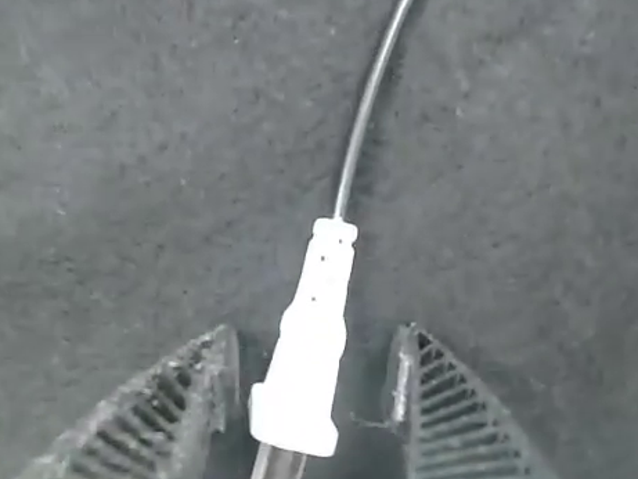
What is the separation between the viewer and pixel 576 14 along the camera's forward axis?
126mm

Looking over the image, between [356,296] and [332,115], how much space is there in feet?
0.124

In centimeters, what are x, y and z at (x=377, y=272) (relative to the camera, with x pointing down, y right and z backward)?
(0.7, 1.2, -13.0)

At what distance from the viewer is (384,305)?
0.130 meters

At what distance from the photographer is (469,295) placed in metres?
0.130

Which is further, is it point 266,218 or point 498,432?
point 266,218

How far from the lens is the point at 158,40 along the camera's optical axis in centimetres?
12.8

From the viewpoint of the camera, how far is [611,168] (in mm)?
128

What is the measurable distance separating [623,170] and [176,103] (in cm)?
9.1

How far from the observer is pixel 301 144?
131 millimetres

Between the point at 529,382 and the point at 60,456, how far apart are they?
0.092 metres

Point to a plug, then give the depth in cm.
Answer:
(305, 370), 11.8 cm

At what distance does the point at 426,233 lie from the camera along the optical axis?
0.129 metres

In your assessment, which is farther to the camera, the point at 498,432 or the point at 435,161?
the point at 435,161

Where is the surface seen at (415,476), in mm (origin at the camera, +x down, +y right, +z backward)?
(34, 14, -89)

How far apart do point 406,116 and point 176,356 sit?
2.56 inches

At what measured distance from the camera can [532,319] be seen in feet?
0.429

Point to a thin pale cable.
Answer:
(382,65)
